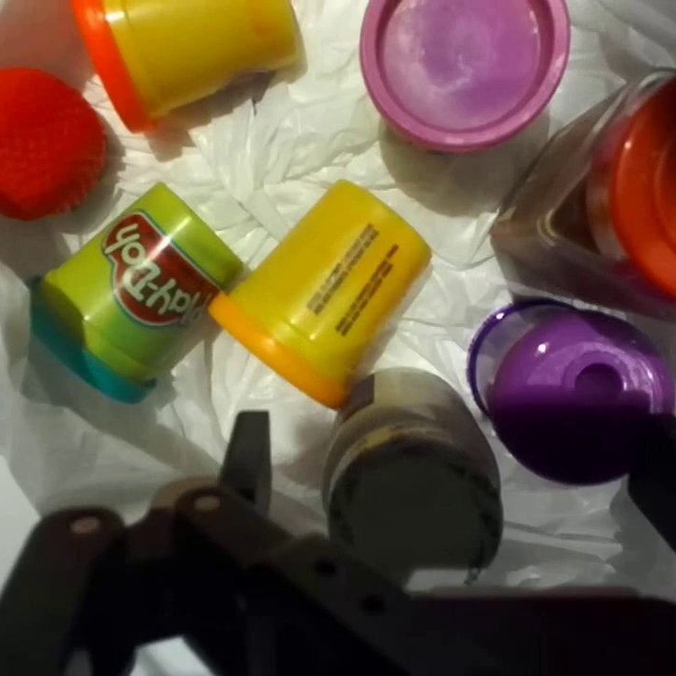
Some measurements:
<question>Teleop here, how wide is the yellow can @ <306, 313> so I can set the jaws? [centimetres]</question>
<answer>about 3.9 cm</answer>
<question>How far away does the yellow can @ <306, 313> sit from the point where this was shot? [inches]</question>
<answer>about 7.5 in</answer>
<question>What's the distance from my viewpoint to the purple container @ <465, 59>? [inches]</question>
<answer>about 6.8 in</answer>
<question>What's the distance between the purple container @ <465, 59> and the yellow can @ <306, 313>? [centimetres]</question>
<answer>about 7.7 cm</answer>
